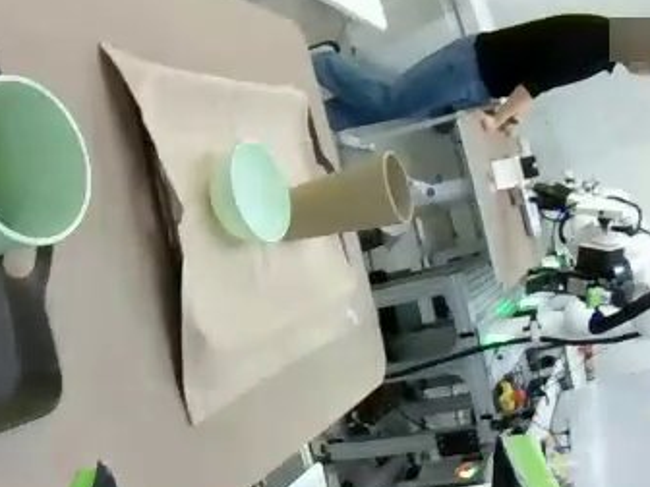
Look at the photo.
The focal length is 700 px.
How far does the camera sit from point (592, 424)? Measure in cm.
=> 247.7 centimetres or so.
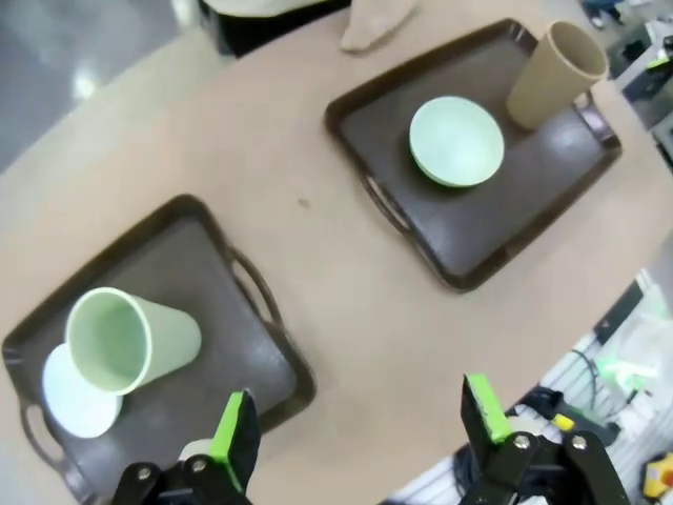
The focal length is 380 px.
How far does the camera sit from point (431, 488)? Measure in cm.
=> 53.3 centimetres or so.
